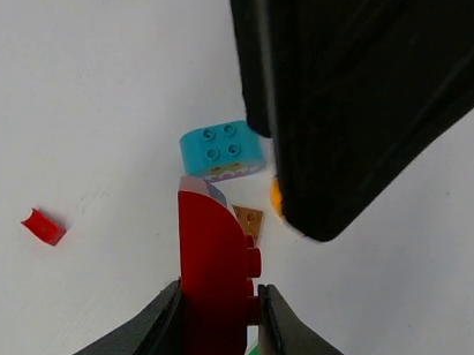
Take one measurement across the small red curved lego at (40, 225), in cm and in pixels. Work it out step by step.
Actual span ≈ 3.1 cm
Endpoints: (29, 217), (59, 239)
Span in pixels = sqrt((59 - 29)^2 + (239 - 217)^2) = 37 px
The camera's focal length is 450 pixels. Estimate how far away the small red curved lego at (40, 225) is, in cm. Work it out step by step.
Distance = focal length * actual span / span in pixels = 450 * 3.1 / 37 = 37.7 cm
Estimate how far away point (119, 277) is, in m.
0.359
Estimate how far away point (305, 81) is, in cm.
7.9
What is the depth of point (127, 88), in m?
0.391
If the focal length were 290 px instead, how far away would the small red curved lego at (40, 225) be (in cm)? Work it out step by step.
Distance = focal length * actual span / span in pixels = 290 * 3.1 / 37 = 24.3 cm
